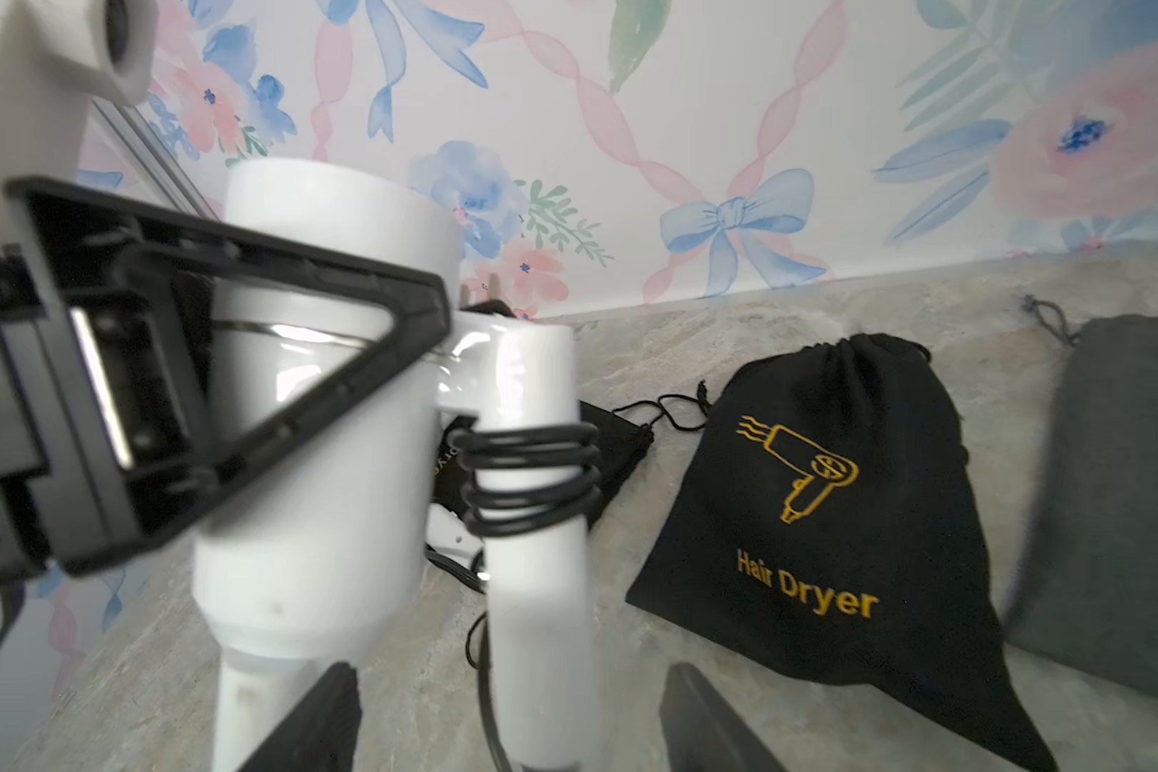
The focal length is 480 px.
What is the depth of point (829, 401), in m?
0.34
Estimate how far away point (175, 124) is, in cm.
66.4
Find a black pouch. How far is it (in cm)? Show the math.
Pixel: (815, 537)
Opposite edges: (841, 685), (953, 402)
Size in pixels = √((953 - 841)² + (685 - 402)²) = 304 px
Real size ≈ 17.6 cm
Distance from the camera = focal length · real size / size in pixels = 480 · 17.6 / 304 = 27.8 cm
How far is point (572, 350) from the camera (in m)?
0.14
